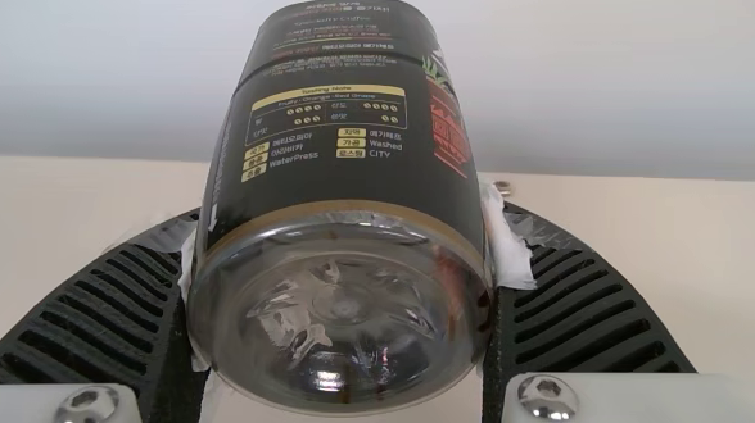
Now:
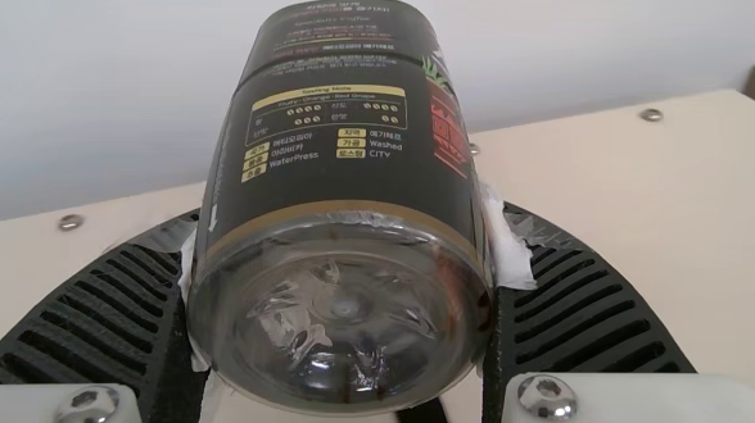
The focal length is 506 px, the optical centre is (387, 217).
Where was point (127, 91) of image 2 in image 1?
[565, 70]
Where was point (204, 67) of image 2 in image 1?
[655, 58]
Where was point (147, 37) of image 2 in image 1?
[613, 18]
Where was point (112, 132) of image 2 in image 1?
[529, 108]
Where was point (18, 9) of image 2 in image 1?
out of view
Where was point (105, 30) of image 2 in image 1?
[577, 4]
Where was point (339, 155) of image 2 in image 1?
moved
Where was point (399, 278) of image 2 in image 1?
moved
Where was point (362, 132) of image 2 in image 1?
moved
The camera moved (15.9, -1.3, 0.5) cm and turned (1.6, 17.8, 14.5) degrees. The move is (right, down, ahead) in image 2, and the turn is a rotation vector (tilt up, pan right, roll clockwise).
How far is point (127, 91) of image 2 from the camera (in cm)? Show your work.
In image 1: (565, 70)
Lens distortion: small
With the camera's turn undone = (565, 70) rotated by (-1.6, -17.8, -14.5) degrees = (364, 73)
Parallax in x = 364 − 127 = 237 px
Pixels from centre = 364 − 387 = -23 px
Depth = (focal length × move right − pixels from centre × move ahead) ÷ parallax = (506 × 15.9 − (-23) × 0.5) ÷ 237 = (8045.4 − (-11.5)) ÷ 237 = 8056.9 ÷ 237 = 34.0 cm
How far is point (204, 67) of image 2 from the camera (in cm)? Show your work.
In image 1: (655, 58)
Lens distortion: small
With the camera's turn undone = (655, 58) rotated by (-1.6, -17.8, -14.5) degrees = (437, 50)
Parallax in x = 437 − 204 = 233 px
Pixels from centre = 437 − 387 = 50 px
Depth = (focal length × move right − pixels from centre × move ahead) ÷ parallax = (506 × 15.9 − 50 × 0.5) ÷ 233 = (8045.4 − 25) ÷ 233 = 8020.4 ÷ 233 = 34.4 cm
